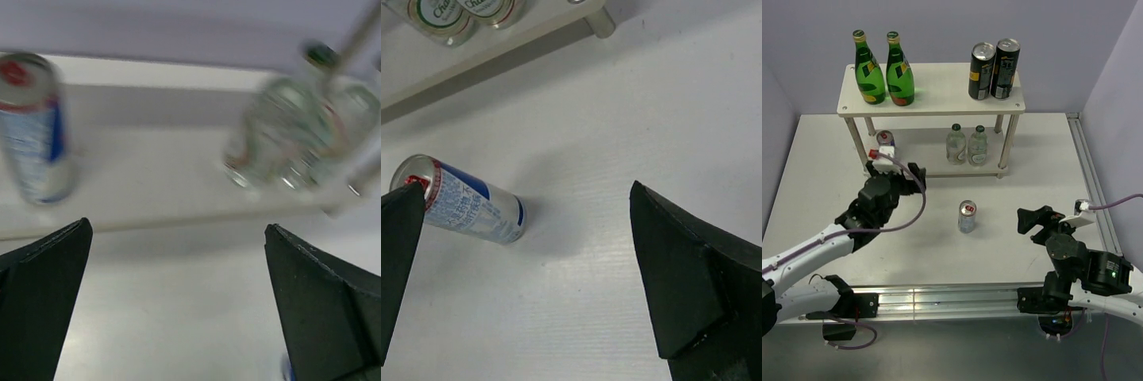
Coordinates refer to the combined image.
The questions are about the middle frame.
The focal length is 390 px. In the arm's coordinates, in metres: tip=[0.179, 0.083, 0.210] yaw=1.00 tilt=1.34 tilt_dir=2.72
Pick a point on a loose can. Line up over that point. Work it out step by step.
Loose can: pixel (467, 200)
Going straight down, the gripper lands at: (672, 259)
Gap right in the picture ≈ -0.139 m
Gap up in the picture ≈ 0.046 m
Picture right, in the arm's axes = (cos(yaw), sin(yaw)) = (cos(1.00), sin(1.00)) = (0.540, 0.841)
Picture up, in the arm's axes = (-sin(yaw), cos(yaw)) = (-0.841, 0.540)
Move = gap right × picture right + gap up × picture up = -0.139 × (0.540, 0.841) + 0.046 × (-0.841, 0.540) = (-0.114, -0.092) m
Goal = tip + move = (0.179, 0.083) + (-0.114, -0.092) = (0.065, -0.009) m
Distance to move = √((-0.114)² + (-0.092)²) = 0.146 m
Lined up before moving (within 0.02 m)? 0.146 ≥ 0.02, so no
